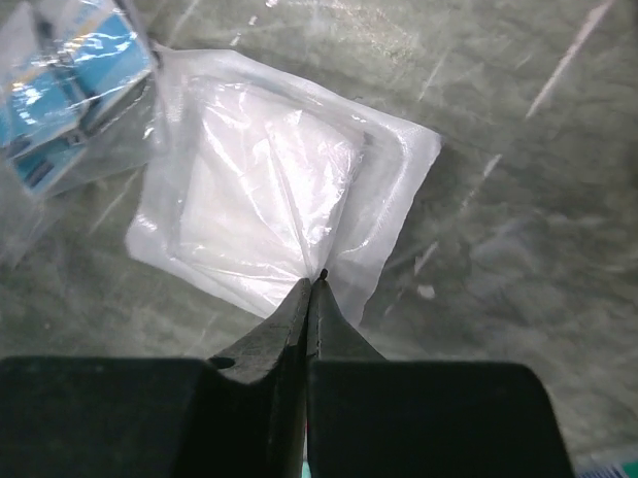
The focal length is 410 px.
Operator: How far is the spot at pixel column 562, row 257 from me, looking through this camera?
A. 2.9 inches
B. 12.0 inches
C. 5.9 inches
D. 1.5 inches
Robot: C. 5.9 inches
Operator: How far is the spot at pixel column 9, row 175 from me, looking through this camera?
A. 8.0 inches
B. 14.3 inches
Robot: A. 8.0 inches
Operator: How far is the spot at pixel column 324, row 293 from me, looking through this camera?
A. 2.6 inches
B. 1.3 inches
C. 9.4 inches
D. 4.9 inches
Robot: D. 4.9 inches
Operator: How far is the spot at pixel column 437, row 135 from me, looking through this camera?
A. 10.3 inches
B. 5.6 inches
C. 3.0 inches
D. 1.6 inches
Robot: B. 5.6 inches
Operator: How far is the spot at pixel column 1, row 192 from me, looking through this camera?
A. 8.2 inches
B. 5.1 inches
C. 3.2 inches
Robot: A. 8.2 inches
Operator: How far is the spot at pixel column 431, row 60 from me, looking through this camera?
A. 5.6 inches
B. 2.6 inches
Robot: A. 5.6 inches
